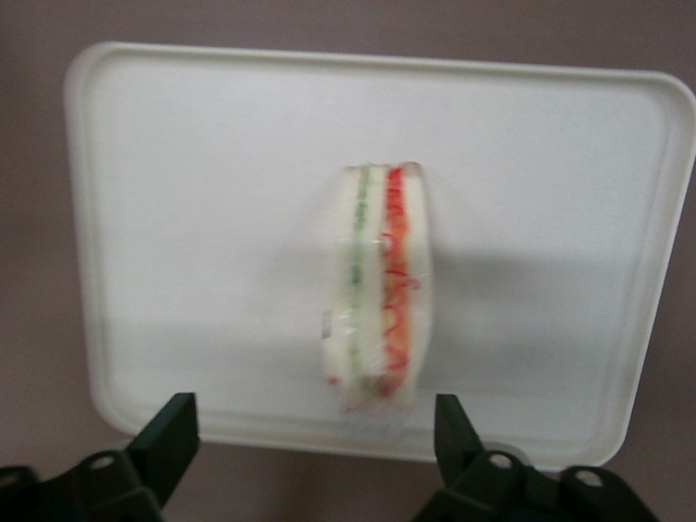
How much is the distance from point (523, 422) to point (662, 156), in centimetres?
19.7 cm
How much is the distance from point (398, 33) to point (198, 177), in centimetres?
15.5 cm
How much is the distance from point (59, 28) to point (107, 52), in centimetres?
3.2 cm
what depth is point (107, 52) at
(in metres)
0.264 m
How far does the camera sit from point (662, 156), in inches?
10.1 in
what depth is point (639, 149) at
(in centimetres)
25.6 cm
